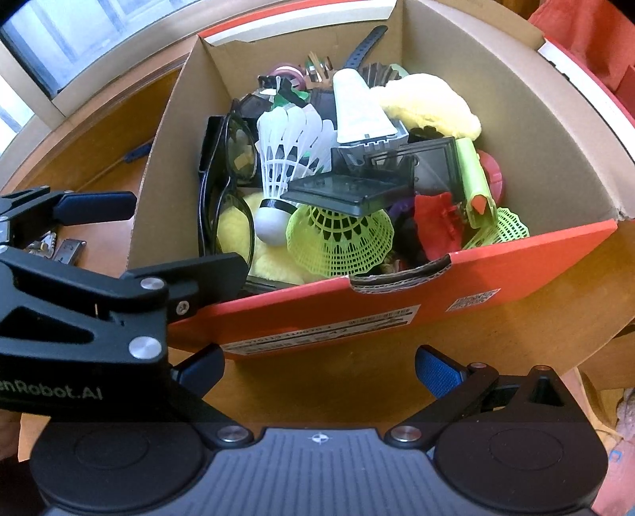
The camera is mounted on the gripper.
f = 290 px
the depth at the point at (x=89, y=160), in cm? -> about 31.2 centimetres
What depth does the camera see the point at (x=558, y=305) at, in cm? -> about 19.4 centimetres
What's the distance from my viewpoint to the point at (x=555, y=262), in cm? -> about 11.6 centimetres
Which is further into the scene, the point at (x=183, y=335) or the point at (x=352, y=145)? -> the point at (x=352, y=145)
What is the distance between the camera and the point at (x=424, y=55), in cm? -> about 23.2 centimetres
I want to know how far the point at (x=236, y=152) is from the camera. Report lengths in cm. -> about 20.8 centimetres
